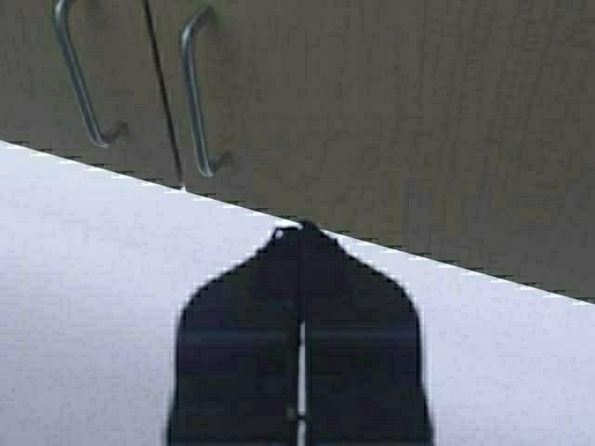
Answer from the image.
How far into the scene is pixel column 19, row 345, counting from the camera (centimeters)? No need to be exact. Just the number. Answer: 63
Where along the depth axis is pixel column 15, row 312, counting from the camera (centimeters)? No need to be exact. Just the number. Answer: 66
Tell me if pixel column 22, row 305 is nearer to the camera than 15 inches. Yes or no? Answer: No
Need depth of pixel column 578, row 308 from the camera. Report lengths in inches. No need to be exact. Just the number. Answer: 27
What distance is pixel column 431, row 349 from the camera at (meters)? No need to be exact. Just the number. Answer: 0.65
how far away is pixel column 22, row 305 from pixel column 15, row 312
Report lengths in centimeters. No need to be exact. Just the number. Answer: 1
